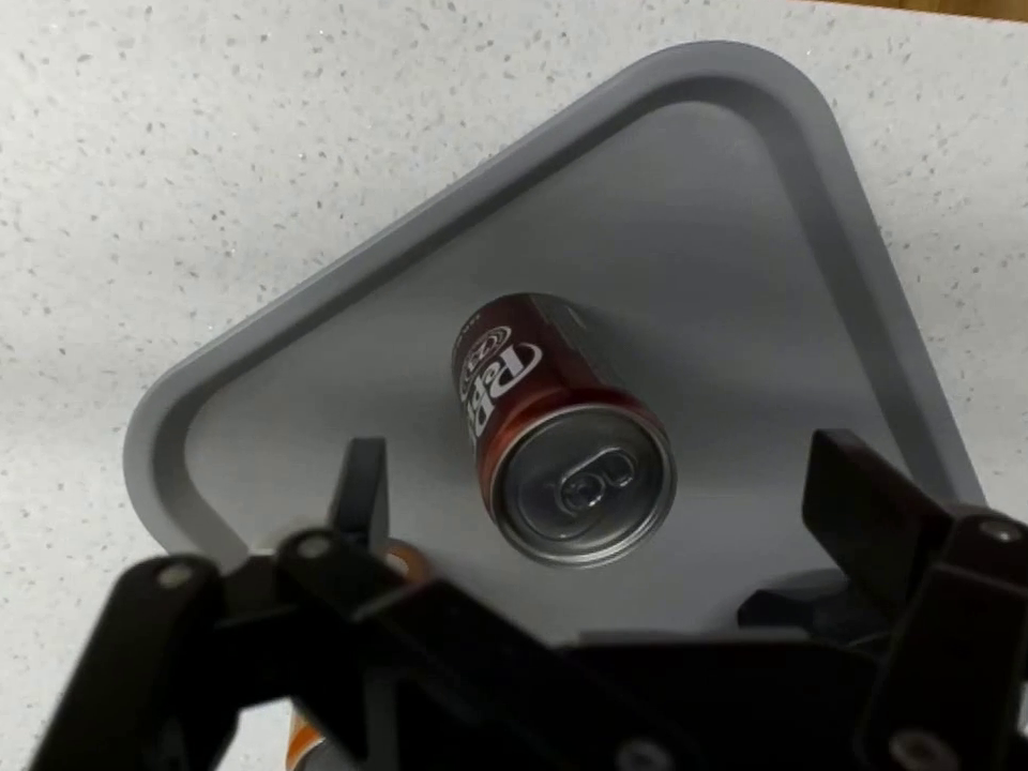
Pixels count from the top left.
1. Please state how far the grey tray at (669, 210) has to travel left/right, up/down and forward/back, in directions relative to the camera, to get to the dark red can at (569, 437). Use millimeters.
Left by 51 millimetres, down by 81 millimetres and back by 84 millimetres
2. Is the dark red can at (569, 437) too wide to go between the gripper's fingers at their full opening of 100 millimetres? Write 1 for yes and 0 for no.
0
